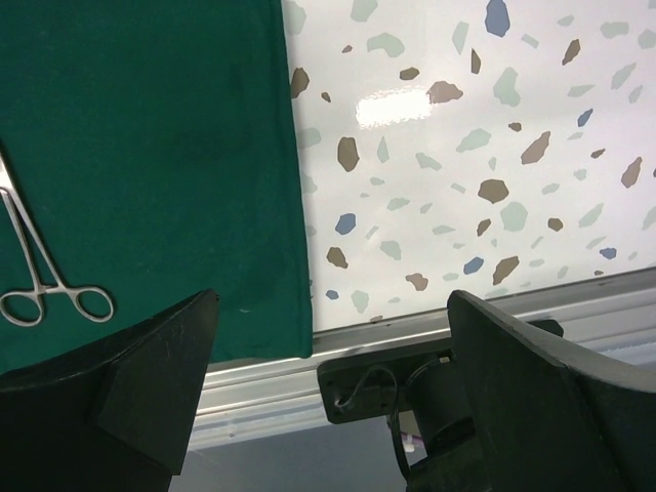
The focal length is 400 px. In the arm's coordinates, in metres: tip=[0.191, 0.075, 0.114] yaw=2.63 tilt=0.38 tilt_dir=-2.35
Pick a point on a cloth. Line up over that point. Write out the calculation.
Cloth: at (149, 142)
Going straight down, the gripper lands at: (315, 194)
Offset right in the picture ≈ -0.089 m
Offset up in the picture ≈ 0.035 m
Picture right, in the arm's axes = (cos(yaw), sin(yaw)) = (cos(2.63), sin(2.63)) = (-0.872, 0.490)
Picture up, in the arm's axes = (-sin(yaw), cos(yaw)) = (-0.490, -0.872)
Move = offset right × picture right + offset up × picture up = -0.089 × (-0.872, 0.490) + 0.035 × (-0.490, -0.872) = (0.060, -0.074) m
Goal = tip + move = (0.191, 0.075) + (0.060, -0.074) = (0.251, 0.001) m
Length of the move = √(0.060² + (-0.074)²) = 0.095 m
Already lined up (within 0.02 m)? 0.095 ≥ 0.02, so no
